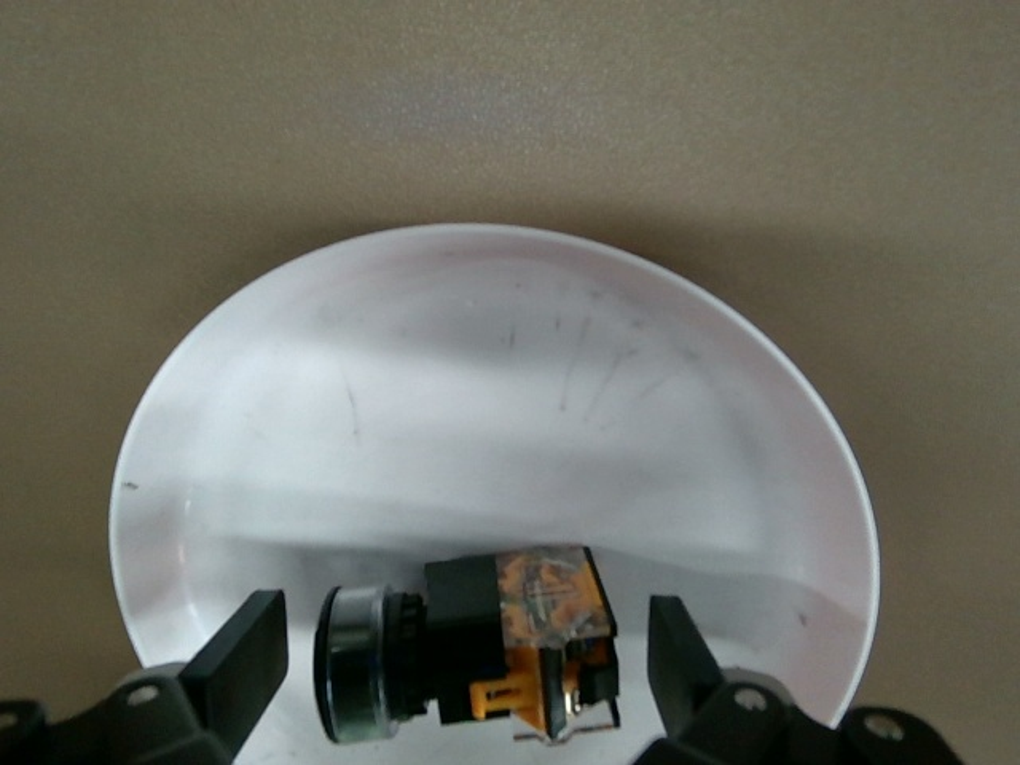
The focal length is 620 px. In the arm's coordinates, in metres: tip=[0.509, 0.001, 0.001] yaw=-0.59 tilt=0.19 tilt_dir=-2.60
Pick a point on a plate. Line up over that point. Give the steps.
Plate: at (419, 394)
Where the gripper would land: (473, 610)
Gap right in the image ≈ -0.011 m
Gap up in the image ≈ 0.058 m
Image right, in the arm's axes = (cos(yaw), sin(yaw)) = (cos(-0.59), sin(-0.59)) = (0.831, -0.556)
Image up, in the arm's axes = (-sin(yaw), cos(yaw)) = (0.556, 0.831)
Move = gap right * image right + gap up * image up = -0.011 * (0.831, -0.556) + 0.058 * (0.556, 0.831) = (0.023, 0.054) m
Goal = tip + move = (0.509, 0.001) + (0.023, 0.054) = (0.532, 0.055) m
Distance to move = sqrt(0.023^2 + 0.054^2) = 0.059 m
Lined up before the move (within 0.02 m)? 0.059 >= 0.02, so no
